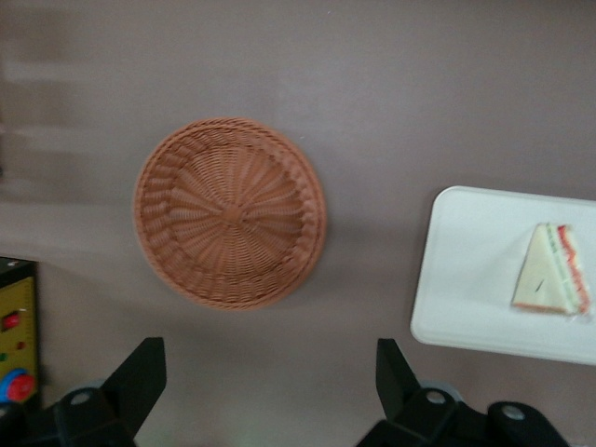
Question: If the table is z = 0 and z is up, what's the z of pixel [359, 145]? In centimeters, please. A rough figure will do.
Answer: about 0 cm

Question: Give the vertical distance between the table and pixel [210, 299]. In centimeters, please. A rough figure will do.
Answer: about 5 cm

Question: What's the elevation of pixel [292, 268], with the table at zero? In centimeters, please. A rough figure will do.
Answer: about 4 cm

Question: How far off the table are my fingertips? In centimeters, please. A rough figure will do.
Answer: about 43 cm

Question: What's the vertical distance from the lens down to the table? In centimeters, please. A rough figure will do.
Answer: about 58 cm

